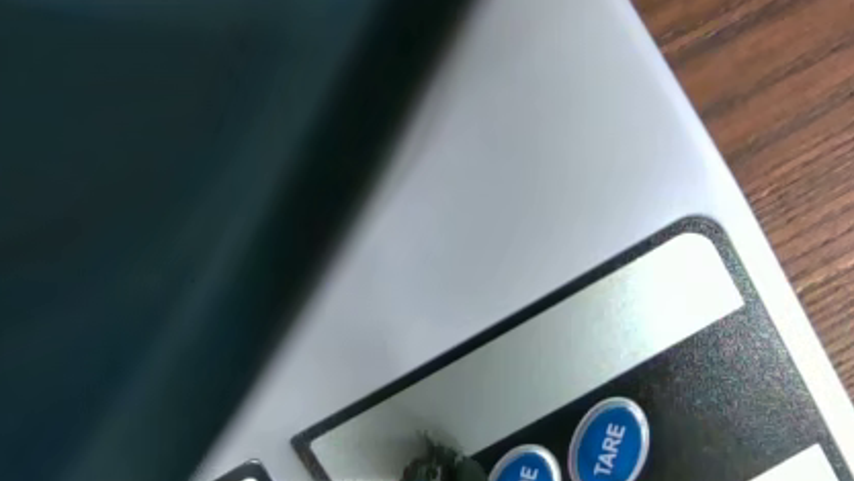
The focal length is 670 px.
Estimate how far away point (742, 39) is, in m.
0.114
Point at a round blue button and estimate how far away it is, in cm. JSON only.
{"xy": [609, 443], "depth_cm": 9.7}
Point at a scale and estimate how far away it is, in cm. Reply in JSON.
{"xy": [553, 322], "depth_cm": 9.5}
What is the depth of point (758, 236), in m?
0.095
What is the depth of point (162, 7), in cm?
9.8
